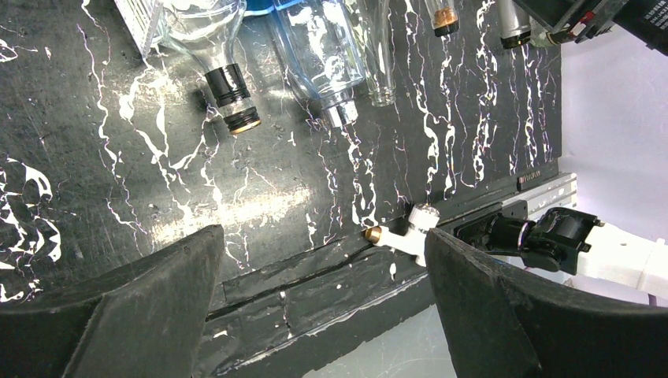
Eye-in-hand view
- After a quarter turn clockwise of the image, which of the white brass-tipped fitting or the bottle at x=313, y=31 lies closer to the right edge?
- the bottle
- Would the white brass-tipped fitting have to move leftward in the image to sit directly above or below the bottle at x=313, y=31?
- yes
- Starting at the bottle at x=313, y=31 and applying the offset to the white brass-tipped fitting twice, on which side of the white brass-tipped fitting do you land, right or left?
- right
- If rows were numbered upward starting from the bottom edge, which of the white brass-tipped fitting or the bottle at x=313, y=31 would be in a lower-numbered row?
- the white brass-tipped fitting
